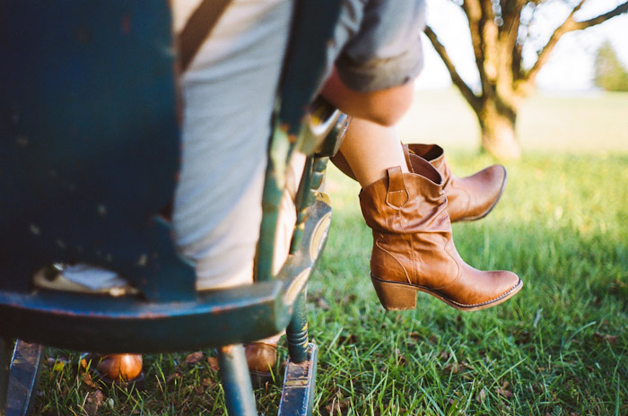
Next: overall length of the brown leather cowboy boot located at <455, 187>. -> 0.310 meters.
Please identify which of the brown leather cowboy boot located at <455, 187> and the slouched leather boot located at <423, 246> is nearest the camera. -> The slouched leather boot.
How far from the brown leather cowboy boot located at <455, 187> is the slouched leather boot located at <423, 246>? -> 0.220 meters.
